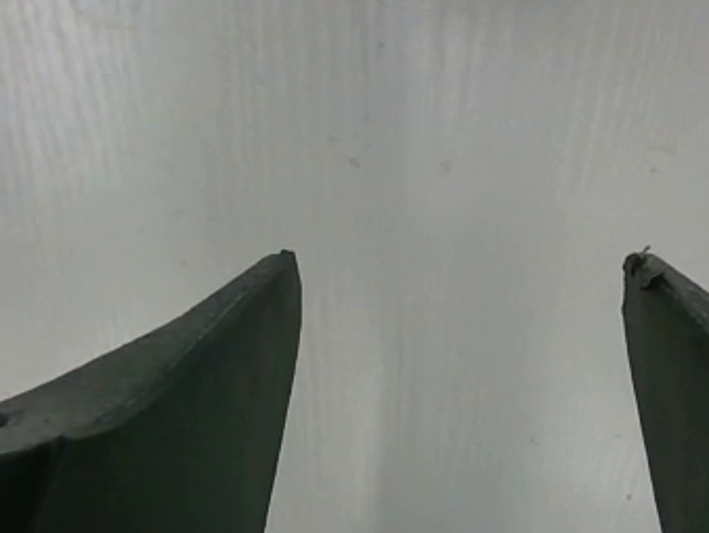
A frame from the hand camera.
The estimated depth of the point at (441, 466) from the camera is 30.6 cm.
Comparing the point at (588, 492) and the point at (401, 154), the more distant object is the point at (588, 492).
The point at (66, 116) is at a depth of 22.2 cm.
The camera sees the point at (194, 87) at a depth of 21.6 cm.
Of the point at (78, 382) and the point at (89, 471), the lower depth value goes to the point at (89, 471).
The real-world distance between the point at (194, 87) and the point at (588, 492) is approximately 21.3 cm.
